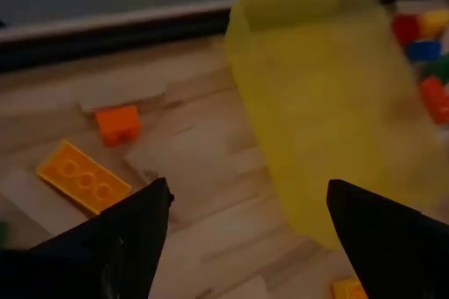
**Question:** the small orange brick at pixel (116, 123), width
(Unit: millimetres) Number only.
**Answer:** 33

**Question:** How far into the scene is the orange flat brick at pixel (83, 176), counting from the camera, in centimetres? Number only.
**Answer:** 22.3

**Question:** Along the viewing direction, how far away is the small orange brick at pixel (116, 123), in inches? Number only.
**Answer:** 9.1

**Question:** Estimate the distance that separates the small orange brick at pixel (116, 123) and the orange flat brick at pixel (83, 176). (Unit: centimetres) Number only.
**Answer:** 4.9

